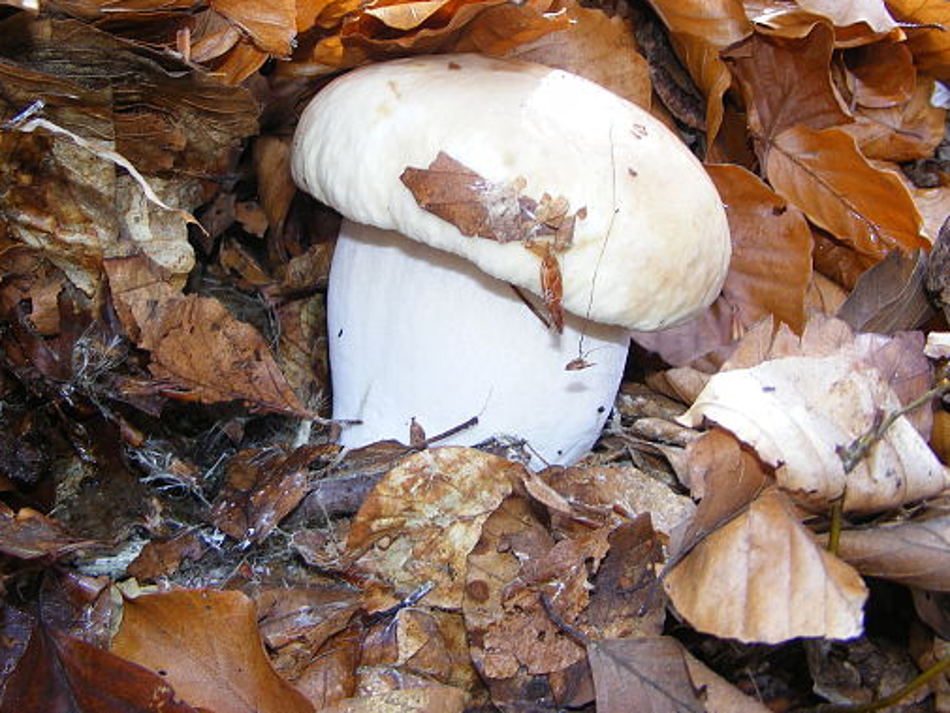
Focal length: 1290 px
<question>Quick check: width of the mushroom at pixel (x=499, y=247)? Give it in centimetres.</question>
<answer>9.4 cm</answer>
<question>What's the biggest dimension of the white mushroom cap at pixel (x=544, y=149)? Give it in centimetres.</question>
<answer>9.6 cm</answer>
